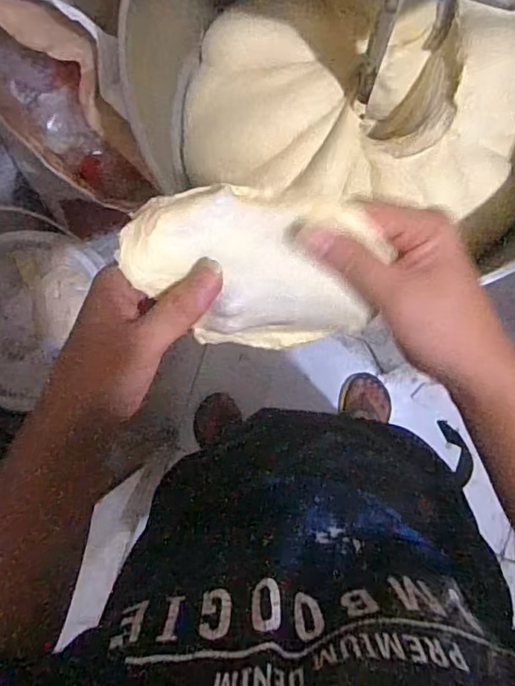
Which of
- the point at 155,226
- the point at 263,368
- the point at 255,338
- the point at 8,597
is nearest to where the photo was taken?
the point at 155,226

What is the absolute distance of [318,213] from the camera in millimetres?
277

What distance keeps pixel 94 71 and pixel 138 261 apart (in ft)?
1.48

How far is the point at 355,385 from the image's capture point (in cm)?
131.2

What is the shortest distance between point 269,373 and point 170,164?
68.7 centimetres

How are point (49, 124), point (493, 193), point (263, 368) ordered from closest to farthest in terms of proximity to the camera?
point (493, 193), point (49, 124), point (263, 368)

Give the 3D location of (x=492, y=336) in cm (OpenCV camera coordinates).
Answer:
(12.5, -0.3, 29.1)

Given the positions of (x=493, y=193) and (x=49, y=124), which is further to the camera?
(x=49, y=124)

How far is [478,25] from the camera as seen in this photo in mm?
596

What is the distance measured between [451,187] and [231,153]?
264mm

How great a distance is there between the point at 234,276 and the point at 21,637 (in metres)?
0.32

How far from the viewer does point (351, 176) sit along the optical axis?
634 mm

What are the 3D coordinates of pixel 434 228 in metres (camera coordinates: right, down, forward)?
(0.090, -0.058, 0.278)

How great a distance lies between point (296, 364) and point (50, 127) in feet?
2.54

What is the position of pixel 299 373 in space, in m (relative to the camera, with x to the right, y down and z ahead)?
(0.102, 0.075, 1.325)

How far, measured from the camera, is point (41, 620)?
0.42 m

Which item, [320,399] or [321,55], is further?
[320,399]

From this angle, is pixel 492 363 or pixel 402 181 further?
pixel 402 181

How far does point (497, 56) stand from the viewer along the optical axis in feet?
1.90

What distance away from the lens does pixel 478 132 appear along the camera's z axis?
0.60 metres

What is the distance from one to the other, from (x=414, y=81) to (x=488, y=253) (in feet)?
0.75

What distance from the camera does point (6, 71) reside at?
79.6 cm

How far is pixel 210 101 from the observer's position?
674 mm
